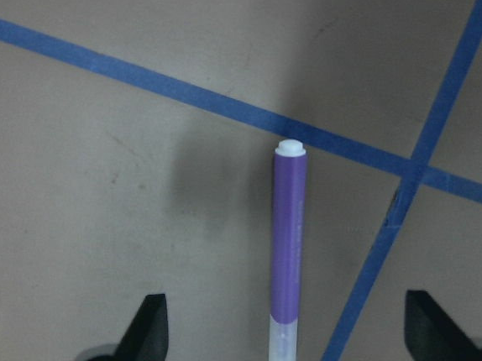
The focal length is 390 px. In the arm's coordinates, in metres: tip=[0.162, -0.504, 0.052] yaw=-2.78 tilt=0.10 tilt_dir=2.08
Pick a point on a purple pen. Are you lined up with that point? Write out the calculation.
Purple pen: pixel (290, 157)
Going straight down, the gripper lands at: (275, 247)
Offset right in the picture ≈ 0.008 m
Offset up in the picture ≈ 0.050 m
Picture right, in the arm's axes = (cos(yaw), sin(yaw)) = (cos(-2.78), sin(-2.78)) = (-0.935, -0.354)
Picture up, in the arm's axes = (-sin(yaw), cos(yaw)) = (0.354, -0.935)
Move = offset right × picture right + offset up × picture up = 0.008 × (-0.935, -0.354) + 0.050 × (0.354, -0.935) = (0.010, -0.050) m
Goal = tip + move = (0.162, -0.504) + (0.010, -0.050) = (0.172, -0.554) m
Length of the move = √(0.010² + (-0.050)²) = 0.051 m
Lined up (within 0.02 m)? 0.051 ≥ 0.02, so no
